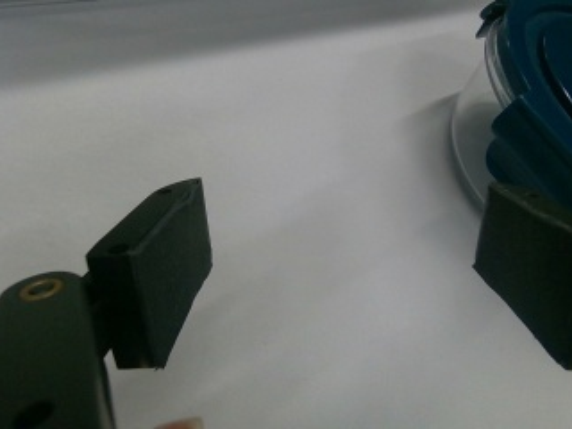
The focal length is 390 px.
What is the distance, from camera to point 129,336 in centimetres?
7.8

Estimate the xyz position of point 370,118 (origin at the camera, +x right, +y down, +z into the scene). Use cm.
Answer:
(4.7, -5.3, 21.2)

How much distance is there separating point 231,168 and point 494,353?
141 millimetres

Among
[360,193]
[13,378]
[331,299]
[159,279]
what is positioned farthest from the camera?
[360,193]

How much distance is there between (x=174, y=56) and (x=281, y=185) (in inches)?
3.37

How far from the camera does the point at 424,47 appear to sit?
0.259 metres

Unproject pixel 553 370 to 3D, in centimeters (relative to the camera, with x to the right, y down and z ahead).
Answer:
(12.2, 7.2, 16.7)

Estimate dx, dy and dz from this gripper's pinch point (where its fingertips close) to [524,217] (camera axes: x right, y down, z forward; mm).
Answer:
(43, 5, -20)

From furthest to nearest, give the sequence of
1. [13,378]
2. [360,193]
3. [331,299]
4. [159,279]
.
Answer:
[360,193] > [331,299] > [159,279] > [13,378]

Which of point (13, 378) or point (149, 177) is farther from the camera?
point (149, 177)

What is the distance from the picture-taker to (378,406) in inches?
5.52

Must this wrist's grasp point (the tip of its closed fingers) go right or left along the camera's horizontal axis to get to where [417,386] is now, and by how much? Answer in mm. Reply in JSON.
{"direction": "right", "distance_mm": 38}

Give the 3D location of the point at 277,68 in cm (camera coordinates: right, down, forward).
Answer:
(-0.4, -7.9, 21.1)

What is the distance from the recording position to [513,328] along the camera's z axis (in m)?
0.172

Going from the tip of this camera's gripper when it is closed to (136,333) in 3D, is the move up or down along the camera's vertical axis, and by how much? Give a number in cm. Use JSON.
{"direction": "down", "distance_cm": 2.8}

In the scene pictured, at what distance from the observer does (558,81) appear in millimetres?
151

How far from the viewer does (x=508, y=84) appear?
15.2 cm

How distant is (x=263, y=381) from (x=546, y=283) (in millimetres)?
94

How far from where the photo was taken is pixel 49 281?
0.243 ft

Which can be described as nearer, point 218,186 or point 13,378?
point 13,378

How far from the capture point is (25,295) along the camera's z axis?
70 millimetres

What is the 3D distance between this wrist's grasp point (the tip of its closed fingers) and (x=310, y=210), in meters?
0.067

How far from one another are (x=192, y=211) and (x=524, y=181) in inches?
5.40

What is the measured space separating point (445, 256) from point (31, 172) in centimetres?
17.7

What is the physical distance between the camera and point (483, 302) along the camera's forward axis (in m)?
0.174
